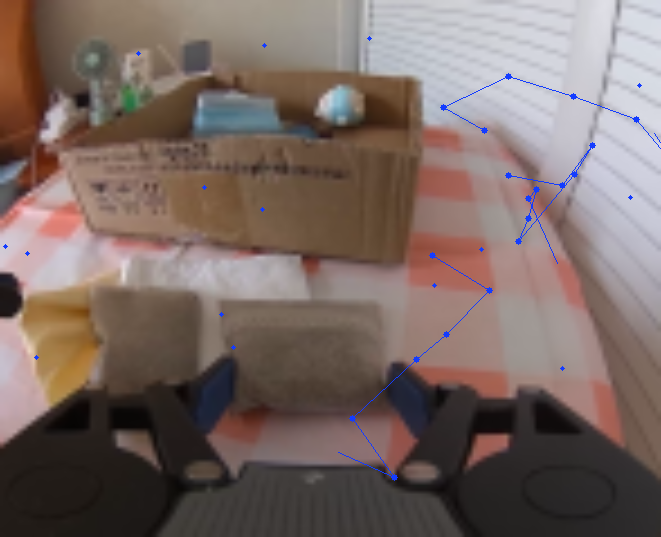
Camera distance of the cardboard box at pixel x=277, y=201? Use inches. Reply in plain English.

The cardboard box at pixel x=277, y=201 appears at a camera distance of 8.1 in.

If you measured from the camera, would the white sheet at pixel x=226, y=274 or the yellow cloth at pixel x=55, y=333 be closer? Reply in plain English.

Of the white sheet at pixel x=226, y=274 and the yellow cloth at pixel x=55, y=333, the camera is closer to the yellow cloth.

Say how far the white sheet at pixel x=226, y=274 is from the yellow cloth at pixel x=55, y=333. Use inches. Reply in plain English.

The real-world distance between the white sheet at pixel x=226, y=274 and the yellow cloth at pixel x=55, y=333 is approximately 4.1 in.

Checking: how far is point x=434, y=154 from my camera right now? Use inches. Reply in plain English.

The estimated depth of point x=434, y=154 from the camera is 14.2 in.

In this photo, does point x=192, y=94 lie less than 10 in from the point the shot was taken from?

no

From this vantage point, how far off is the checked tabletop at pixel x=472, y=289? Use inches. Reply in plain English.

The distance from the camera to the checked tabletop at pixel x=472, y=289 is 8.3 in.

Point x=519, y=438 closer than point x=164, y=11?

yes

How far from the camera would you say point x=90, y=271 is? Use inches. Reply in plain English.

Point x=90, y=271 appears at a camera distance of 8.9 in.

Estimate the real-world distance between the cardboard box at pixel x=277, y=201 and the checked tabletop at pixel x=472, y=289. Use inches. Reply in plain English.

A string stretched from the cardboard box at pixel x=277, y=201 to the checked tabletop at pixel x=472, y=289 would measure 5.0 in.

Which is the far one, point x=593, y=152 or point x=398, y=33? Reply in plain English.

Of the two, point x=593, y=152 and point x=398, y=33, the farther is point x=398, y=33.

